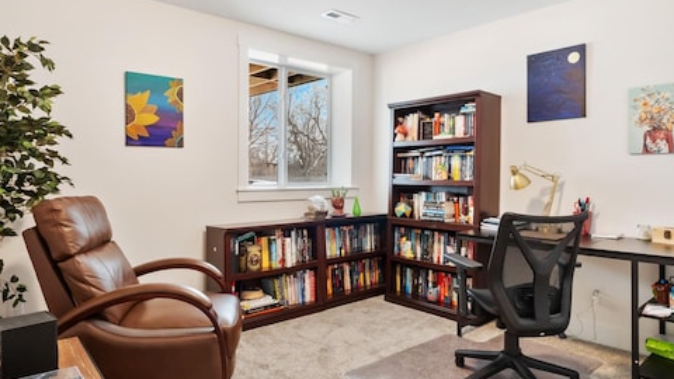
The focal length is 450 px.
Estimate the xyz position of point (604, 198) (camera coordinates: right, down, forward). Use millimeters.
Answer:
(1841, 58, 3160)

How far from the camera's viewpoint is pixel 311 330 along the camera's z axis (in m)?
3.34

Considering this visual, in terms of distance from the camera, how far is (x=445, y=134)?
149 inches

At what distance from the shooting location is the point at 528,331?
229 cm

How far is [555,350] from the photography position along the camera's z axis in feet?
9.99

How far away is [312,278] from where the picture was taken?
12.6ft

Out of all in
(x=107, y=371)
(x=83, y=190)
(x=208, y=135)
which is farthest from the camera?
(x=208, y=135)

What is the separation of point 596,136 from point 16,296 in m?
3.96

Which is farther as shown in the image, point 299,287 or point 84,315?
point 299,287

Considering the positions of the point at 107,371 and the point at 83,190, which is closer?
the point at 107,371

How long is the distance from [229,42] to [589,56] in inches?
107

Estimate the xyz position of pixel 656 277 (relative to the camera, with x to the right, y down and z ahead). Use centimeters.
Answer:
(203, 55, 295)

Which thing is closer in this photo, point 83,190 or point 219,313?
point 219,313

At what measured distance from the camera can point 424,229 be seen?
3.99 m

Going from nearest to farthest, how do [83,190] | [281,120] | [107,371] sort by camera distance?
[107,371]
[83,190]
[281,120]

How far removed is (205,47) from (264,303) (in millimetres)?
2079

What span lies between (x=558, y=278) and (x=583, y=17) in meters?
1.97

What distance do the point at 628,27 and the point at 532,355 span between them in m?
2.25

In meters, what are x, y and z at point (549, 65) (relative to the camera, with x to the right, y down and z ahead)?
(1.59, -0.94, 3.38)

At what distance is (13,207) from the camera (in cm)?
229

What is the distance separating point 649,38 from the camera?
293cm

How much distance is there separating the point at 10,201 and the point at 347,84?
3099 mm

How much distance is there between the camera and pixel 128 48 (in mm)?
3070
